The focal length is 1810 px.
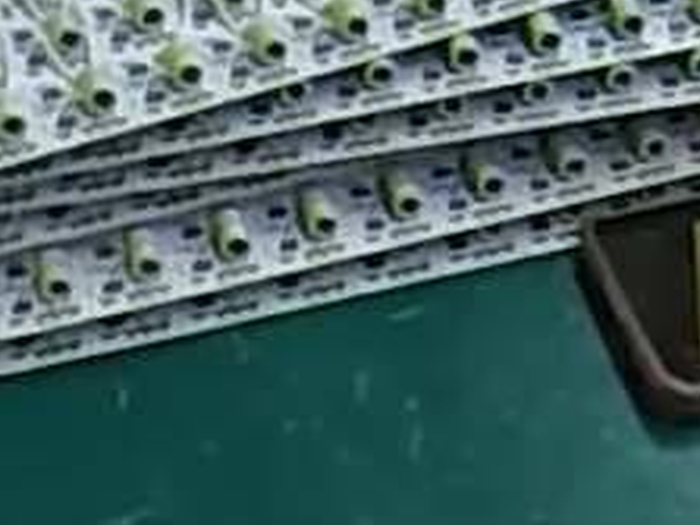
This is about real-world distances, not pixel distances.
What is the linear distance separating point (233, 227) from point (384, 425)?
74 mm

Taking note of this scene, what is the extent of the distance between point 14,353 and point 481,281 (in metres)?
0.117

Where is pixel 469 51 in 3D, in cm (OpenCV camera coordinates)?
(3.1, -5.4, 46.7)

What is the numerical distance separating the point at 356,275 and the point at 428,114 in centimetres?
4.5

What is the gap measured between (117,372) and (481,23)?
129 mm

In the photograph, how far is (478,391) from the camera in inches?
16.80

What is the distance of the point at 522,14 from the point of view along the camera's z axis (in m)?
0.473

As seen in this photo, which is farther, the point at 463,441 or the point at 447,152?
the point at 447,152

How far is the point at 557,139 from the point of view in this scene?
469 millimetres

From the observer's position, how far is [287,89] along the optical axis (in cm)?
46.2

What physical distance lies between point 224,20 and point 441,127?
65 mm

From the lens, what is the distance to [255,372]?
446 millimetres

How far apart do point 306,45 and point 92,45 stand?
6.0 centimetres

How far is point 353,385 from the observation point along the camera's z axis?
0.434 m

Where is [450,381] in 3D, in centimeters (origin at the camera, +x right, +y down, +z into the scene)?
(2.4, 2.8, 43.2)

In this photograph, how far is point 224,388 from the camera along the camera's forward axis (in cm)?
44.3

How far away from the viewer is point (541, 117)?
1.535 ft

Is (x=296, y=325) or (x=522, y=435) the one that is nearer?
(x=522, y=435)

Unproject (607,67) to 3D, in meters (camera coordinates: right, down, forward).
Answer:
(0.067, -0.051, 0.466)

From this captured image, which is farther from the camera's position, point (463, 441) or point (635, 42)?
point (635, 42)

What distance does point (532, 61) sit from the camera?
0.466 m
